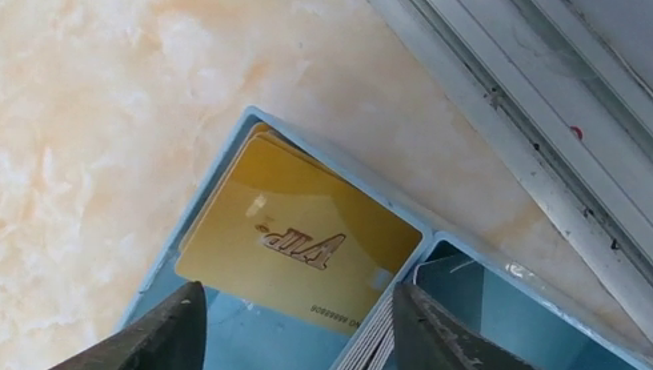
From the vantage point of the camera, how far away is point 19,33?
0.30 m

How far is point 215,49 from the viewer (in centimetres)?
27.3

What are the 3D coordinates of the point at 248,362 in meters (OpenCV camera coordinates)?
(-0.037, 0.083, 0.265)

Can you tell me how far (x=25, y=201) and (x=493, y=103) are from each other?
243 millimetres

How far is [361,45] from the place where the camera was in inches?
10.05

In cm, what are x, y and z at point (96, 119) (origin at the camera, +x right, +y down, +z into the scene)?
(-11.6, -3.3, 29.0)

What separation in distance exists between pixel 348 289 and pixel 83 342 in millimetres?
164

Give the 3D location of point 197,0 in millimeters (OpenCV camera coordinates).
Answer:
(-61, -87, 276)

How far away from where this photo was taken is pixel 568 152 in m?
0.25

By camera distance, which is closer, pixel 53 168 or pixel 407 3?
pixel 407 3

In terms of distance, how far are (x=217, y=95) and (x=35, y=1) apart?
0.384 ft

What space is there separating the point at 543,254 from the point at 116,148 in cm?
20.6

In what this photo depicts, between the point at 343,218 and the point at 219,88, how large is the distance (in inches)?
4.33

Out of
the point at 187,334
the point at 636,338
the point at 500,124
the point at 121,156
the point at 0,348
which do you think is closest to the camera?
the point at 187,334

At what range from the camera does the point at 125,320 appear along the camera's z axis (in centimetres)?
25.1

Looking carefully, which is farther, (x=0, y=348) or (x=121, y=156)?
(x=0, y=348)

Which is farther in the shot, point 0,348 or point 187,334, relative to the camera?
point 0,348

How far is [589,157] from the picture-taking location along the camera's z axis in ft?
0.83

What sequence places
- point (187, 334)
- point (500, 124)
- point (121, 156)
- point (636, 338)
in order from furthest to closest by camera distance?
point (121, 156) > point (500, 124) > point (636, 338) > point (187, 334)

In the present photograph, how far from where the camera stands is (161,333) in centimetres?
10.3

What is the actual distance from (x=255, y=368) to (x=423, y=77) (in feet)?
0.50

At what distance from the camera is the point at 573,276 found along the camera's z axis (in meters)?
0.23

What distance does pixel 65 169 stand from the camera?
11.62 inches
